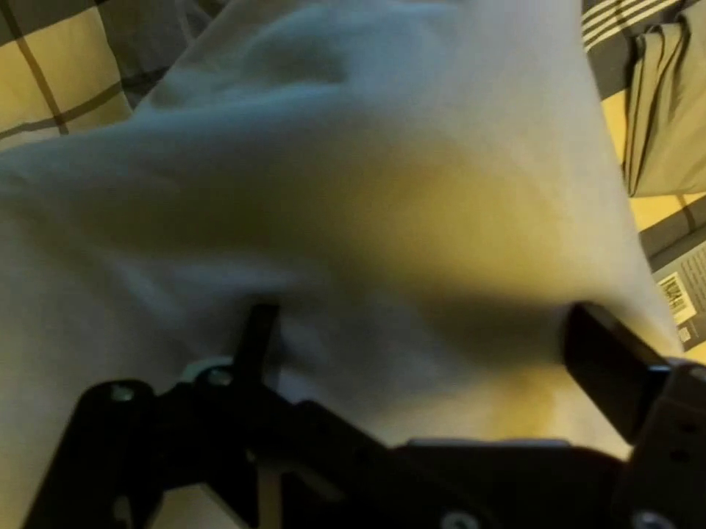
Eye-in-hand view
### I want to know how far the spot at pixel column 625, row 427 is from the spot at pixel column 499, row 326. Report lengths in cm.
approximately 4 cm

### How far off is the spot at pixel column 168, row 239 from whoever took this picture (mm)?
approximately 148 mm

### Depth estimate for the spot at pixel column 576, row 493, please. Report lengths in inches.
approximately 3 in

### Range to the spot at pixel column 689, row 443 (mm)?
approximately 91 mm

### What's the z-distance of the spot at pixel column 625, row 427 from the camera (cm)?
approximately 13 cm

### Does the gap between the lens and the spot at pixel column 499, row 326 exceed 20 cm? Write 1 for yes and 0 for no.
0

